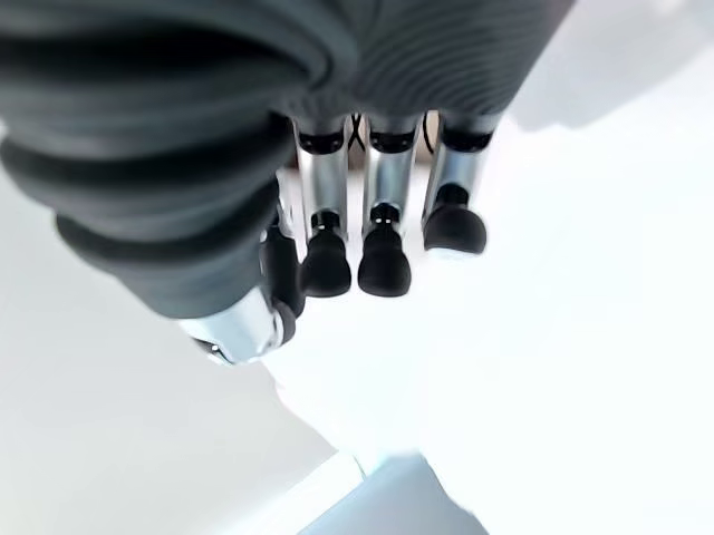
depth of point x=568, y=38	11 cm
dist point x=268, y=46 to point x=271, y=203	3 cm
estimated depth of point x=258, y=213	6 cm
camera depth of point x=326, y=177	12 cm
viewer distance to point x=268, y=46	5 cm
